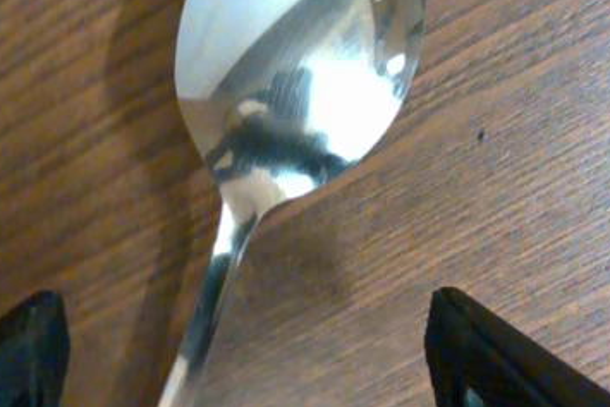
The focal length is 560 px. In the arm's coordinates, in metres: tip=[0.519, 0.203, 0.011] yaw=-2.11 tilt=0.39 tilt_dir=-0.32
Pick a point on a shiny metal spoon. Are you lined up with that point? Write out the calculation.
Shiny metal spoon: at (305, 4)
Where the gripper would land: (253, 283)
Offset right in the picture ≈ 0.009 m
Offset up in the picture ≈ 0.053 m
Picture right, in the arm's axes = (cos(yaw), sin(yaw)) = (cos(-2.11), sin(-2.11)) = (-0.513, -0.858)
Picture up, in the arm's axes = (-sin(yaw), cos(yaw)) = (0.858, -0.513)
Move = offset right × picture right + offset up × picture up = 0.009 × (-0.513, -0.858) + 0.053 × (0.858, -0.513) = (0.041, -0.035) m
New position = tip + move = (0.519, 0.203) + (0.041, -0.035) = (0.560, 0.168) m
Length of the move = √(0.041² + (-0.035)²) = 0.054 m
Lined up (within 0.02 m)? 0.054 ≥ 0.02, so no
